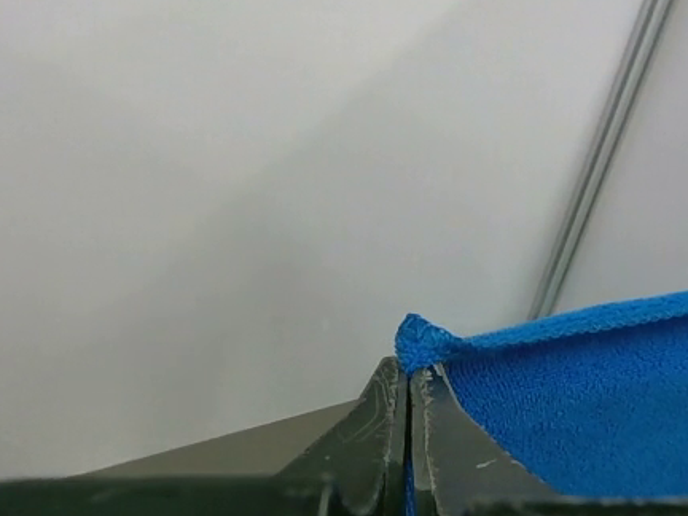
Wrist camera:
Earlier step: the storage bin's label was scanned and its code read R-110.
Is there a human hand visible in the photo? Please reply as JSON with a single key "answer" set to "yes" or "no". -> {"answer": "no"}
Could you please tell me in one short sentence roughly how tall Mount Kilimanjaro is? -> Mount Kilimanjaro rises about 5,895 metres above sea level.
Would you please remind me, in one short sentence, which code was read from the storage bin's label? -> The code read from the storage bin's label was R-110.
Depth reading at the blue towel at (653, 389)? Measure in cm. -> 20.4
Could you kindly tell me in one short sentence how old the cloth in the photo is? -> I'm sorry, but I can't tell the cloth's age from the photo.
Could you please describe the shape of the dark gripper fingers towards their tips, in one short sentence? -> The gripper fingers taper to a narrow tip.
